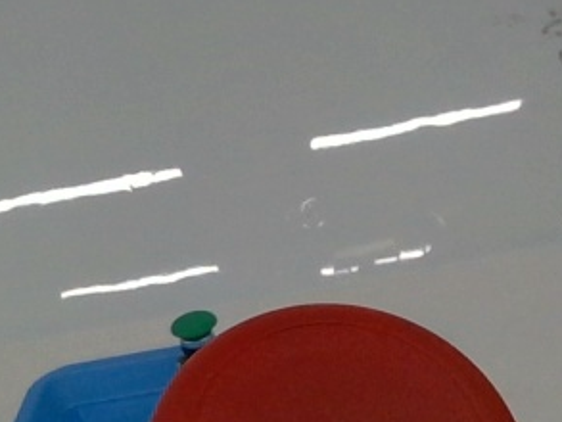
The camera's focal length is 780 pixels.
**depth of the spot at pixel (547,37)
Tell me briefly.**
The depth of the spot at pixel (547,37) is 84.0 centimetres.

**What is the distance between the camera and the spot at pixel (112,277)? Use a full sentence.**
From the lens, the spot at pixel (112,277) is about 82.4 centimetres away.

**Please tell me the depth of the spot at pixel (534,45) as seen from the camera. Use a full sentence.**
The spot at pixel (534,45) lies at roughly 83.9 centimetres from the camera.

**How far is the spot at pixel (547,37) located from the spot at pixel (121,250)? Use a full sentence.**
Taking depth into account, the spot at pixel (547,37) and the spot at pixel (121,250) are 50.7 centimetres apart.

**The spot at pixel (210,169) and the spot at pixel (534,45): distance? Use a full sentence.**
The 3D distance between the spot at pixel (210,169) and the spot at pixel (534,45) comes to 36.8 centimetres.

